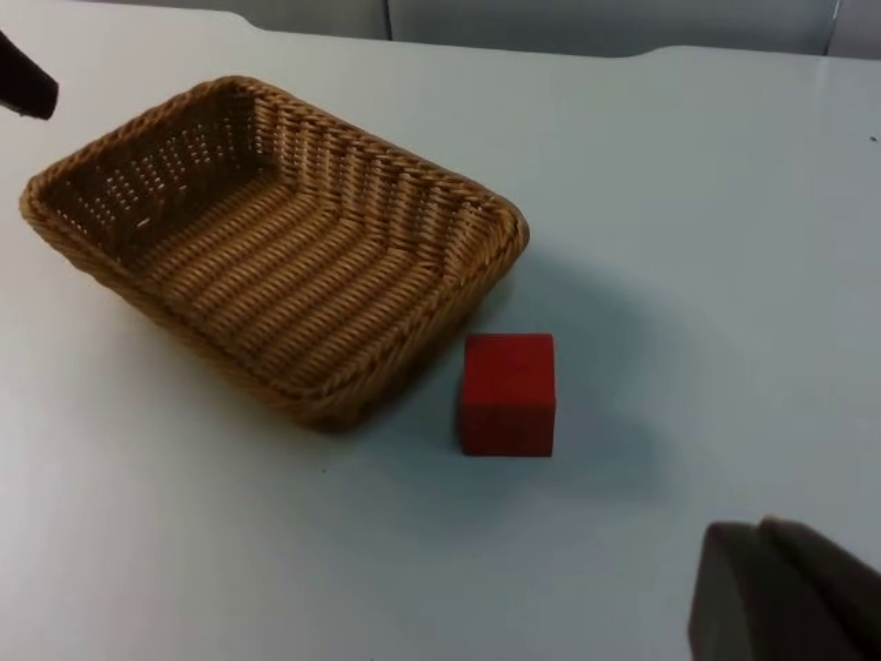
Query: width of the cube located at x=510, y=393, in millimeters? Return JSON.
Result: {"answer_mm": 49}
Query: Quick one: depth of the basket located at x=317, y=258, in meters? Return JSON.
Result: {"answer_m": 0.582}
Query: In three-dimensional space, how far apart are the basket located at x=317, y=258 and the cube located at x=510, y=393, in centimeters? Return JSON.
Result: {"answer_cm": 20.7}
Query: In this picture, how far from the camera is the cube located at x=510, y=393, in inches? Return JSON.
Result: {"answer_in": 17.2}
